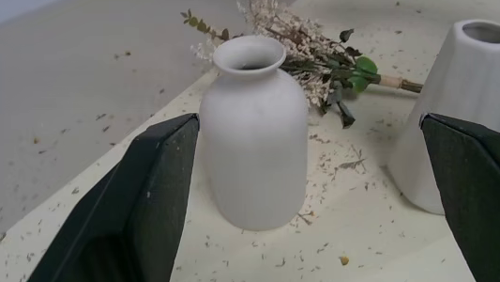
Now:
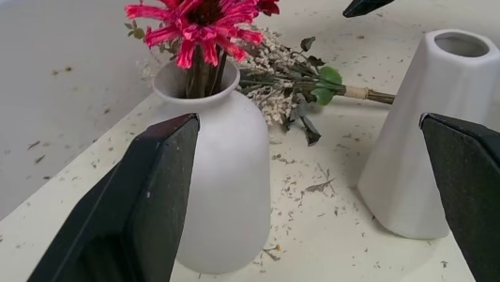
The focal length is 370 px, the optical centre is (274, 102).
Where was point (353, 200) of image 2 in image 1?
[382, 178]
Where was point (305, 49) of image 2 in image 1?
[343, 40]
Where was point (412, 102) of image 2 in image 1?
[437, 89]
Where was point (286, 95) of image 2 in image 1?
[324, 81]
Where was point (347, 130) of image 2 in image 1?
[380, 116]
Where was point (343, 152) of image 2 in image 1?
[376, 136]
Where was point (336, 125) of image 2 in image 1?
[370, 111]
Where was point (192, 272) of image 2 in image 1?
[236, 228]
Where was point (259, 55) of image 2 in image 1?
[301, 43]
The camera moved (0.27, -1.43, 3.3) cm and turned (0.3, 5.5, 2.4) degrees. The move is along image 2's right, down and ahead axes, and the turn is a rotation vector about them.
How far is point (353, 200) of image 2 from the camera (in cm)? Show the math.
In image 1: (382, 178)
Lens distortion: small
With the camera's turn undone = (382, 178) rotated by (-0.3, -5.5, -2.4) degrees = (348, 174)
Shift in y = 174 − 200 = -26 px
Pixels from centre = 174 − 102 = 72 px
Depth = (focal length × move down − pixels from centre × move ahead) / shift = (370 × (-1.43) − 72 × 3.3) / (-26) = (-529.1 − 237.6) / (-26) = -766.7 / (-26) = 29.5 cm
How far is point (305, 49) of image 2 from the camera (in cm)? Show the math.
In image 1: (343, 40)
Lens distortion: small
With the camera's turn undone = (343, 40) rotated by (-0.3, -5.5, -2.4) degrees = (304, 41)
Shift in y = 41 − 49 = -8 px, too small to triangulate
Estimated depth ≈ 38.6 cm
